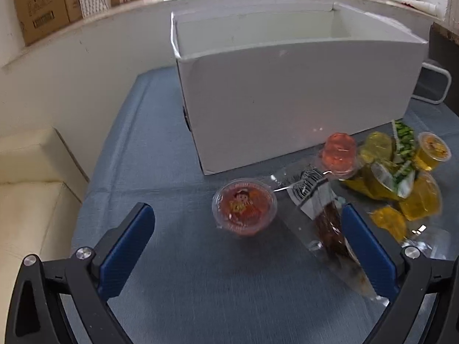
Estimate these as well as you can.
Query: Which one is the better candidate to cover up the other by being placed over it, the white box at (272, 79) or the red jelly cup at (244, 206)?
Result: The white box.
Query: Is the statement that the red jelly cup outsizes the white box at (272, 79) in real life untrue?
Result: Yes.
